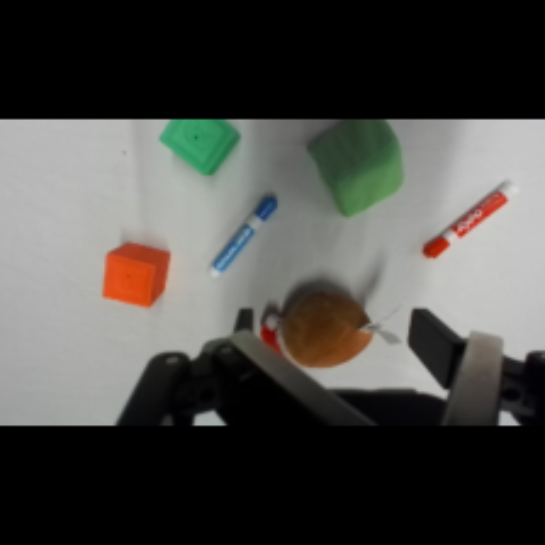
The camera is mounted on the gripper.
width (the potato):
10.1 centimetres.
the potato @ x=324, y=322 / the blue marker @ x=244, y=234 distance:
14.0 centimetres.
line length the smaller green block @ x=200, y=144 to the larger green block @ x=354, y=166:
16.2 centimetres.
